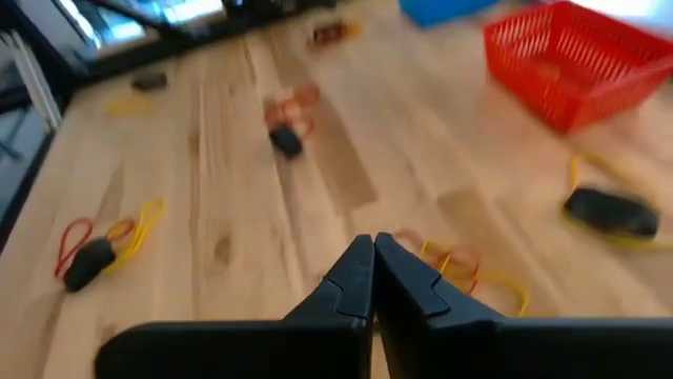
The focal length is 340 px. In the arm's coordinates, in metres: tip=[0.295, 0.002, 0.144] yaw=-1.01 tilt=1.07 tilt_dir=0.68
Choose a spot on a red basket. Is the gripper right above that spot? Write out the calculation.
Red basket: pixel (583, 64)
Where the gripper would land: (409, 367)
Gap right in the image: about 0.227 m
Gap up in the image: about 0.293 m
Image right, in the arm's axes = (cos(yaw), sin(yaw)) = (cos(-1.01), sin(-1.01)) = (0.532, -0.847)
Image up, in the arm's axes = (-sin(yaw), cos(yaw)) = (0.847, 0.532)
Move = gap right * image right + gap up * image up = 0.227 * (0.532, -0.847) + 0.293 * (0.847, 0.532) = (0.369, -0.036) m
New position = tip + move = (0.295, 0.002) + (0.369, -0.036) = (0.664, -0.034) m
Length of the move = sqrt(0.369^2 + (-0.036)^2) = 0.371 m
Lined up (within 0.02 m)? 0.371 >= 0.02, so no
